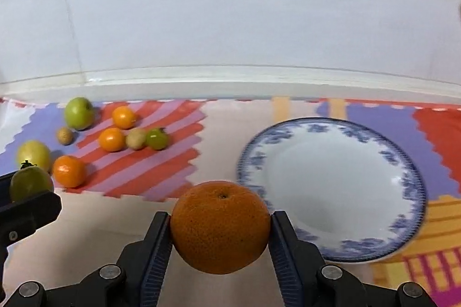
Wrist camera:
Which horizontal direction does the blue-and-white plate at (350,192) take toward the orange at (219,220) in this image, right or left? Left
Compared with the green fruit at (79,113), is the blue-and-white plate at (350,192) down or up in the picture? Down
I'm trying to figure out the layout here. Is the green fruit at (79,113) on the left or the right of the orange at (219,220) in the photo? Left
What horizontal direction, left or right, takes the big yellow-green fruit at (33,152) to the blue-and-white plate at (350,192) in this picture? Right
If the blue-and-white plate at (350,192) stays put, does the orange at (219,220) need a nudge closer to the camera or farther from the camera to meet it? Farther
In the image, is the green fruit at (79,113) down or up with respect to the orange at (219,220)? Up
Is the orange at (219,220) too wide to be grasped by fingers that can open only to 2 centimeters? Yes
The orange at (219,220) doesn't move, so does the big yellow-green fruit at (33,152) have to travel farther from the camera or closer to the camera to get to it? Closer
